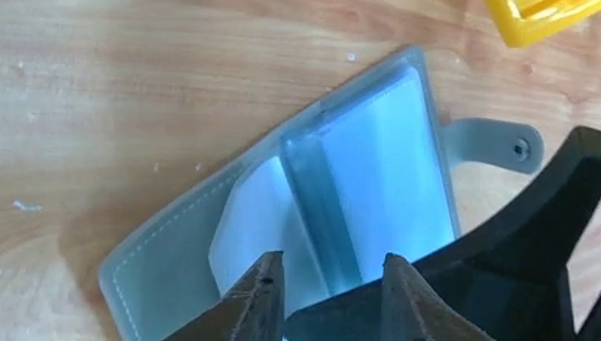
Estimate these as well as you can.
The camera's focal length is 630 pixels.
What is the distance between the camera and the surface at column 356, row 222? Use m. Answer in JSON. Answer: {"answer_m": 0.232}
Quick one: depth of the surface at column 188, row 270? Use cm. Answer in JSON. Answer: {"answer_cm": 19.5}
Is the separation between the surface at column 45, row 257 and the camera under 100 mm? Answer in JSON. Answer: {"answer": false}
